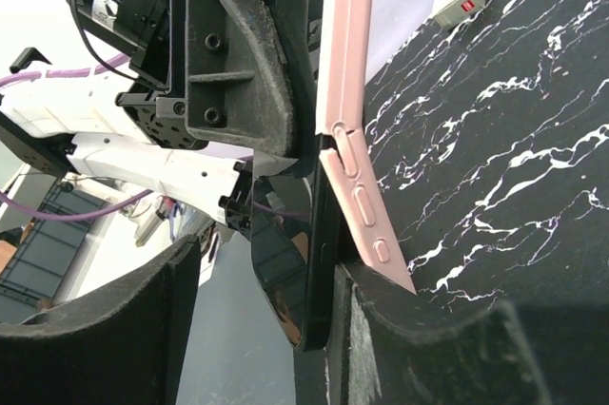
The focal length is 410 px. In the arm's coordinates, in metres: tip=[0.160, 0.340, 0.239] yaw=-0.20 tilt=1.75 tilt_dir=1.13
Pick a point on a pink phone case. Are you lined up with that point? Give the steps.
Pink phone case: at (360, 194)
Spot straight below the gripper: (264, 247)
Gap right in the picture ≈ 0.048 m
Gap up in the picture ≈ -0.031 m (measured in the arm's xy plane; from this camera angle, the point appears above the landing spot)
Picture right, in the arm's axes = (cos(yaw), sin(yaw)) = (cos(-0.20), sin(-0.20)) = (0.980, -0.199)
Picture up, in the arm's axes = (-sin(yaw), cos(yaw)) = (0.199, 0.980)
Move = gap right × picture right + gap up × picture up = 0.048 × (0.980, -0.199) + (-0.031) × (0.199, 0.980) = (0.041, -0.040) m
Goal = tip + move = (0.160, 0.340) + (0.041, -0.040) = (0.201, 0.300) m
Distance to move = √(0.041² + (-0.040)²) = 0.057 m
Lined up (within 0.02 m)? 0.057 ≥ 0.02, so no
